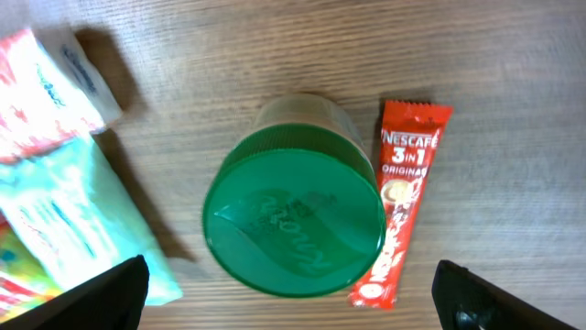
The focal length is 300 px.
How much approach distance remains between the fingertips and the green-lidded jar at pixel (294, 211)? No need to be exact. About 1 cm.
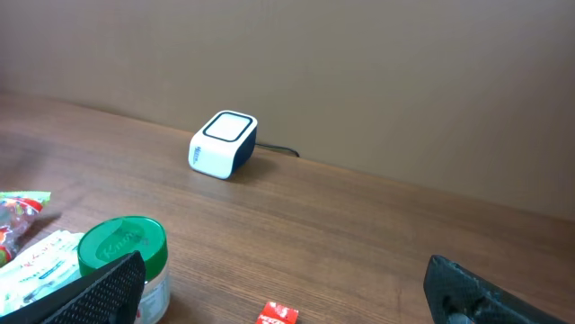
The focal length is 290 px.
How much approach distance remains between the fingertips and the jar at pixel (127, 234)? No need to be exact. About 13 cm.
